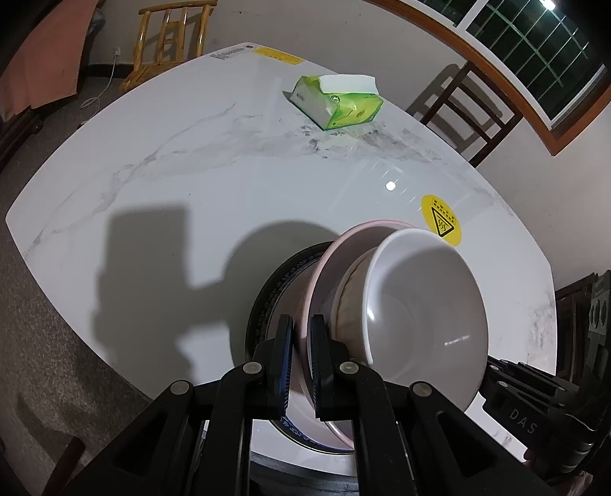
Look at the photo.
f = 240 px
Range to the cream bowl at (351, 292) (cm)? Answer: Approximately 10 cm.
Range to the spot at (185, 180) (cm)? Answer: Approximately 23 cm.
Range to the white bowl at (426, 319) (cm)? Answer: Approximately 16 cm.
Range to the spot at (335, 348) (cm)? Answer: Approximately 9 cm.
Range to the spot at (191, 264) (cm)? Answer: Approximately 20 cm.
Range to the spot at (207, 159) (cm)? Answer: Approximately 26 cm.
